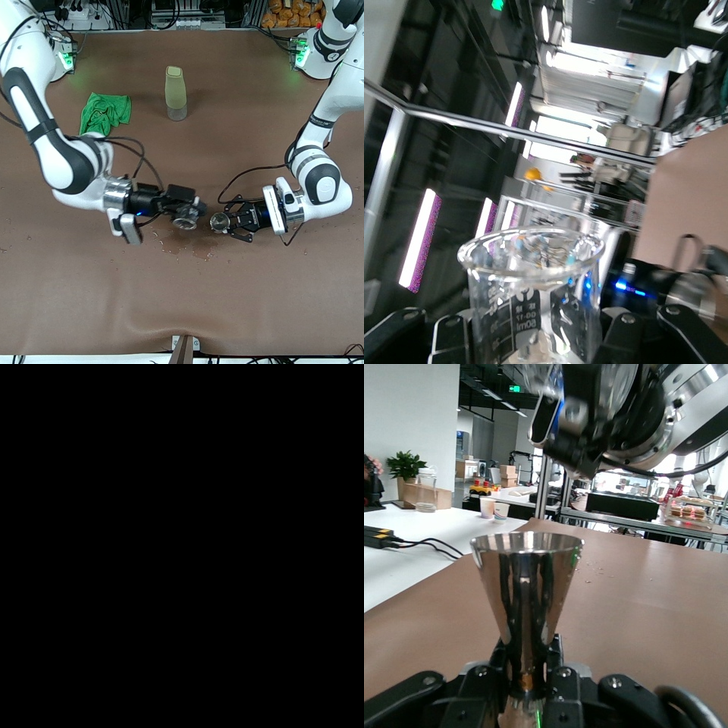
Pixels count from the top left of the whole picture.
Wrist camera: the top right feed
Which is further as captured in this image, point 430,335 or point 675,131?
point 675,131

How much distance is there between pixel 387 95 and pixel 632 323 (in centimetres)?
131.8

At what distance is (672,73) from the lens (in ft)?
3.81

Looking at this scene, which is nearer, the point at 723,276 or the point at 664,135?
the point at 723,276

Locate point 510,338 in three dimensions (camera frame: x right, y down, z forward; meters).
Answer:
(-0.011, 0.050, 0.093)

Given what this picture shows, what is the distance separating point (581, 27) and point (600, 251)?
0.90m

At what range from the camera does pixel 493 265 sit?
0.12 metres

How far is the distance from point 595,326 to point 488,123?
1.24 metres

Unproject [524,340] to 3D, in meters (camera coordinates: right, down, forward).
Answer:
(-0.007, 0.049, 0.090)

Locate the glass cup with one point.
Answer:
(530,293)

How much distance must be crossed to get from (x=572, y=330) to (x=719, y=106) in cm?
79.8

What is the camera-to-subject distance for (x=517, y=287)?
0.294 feet

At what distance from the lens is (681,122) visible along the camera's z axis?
0.96 metres

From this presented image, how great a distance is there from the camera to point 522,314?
0.297ft

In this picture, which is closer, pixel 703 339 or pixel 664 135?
pixel 703 339

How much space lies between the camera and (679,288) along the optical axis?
28.2 centimetres

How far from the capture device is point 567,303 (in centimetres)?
9.4

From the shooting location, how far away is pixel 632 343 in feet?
0.30
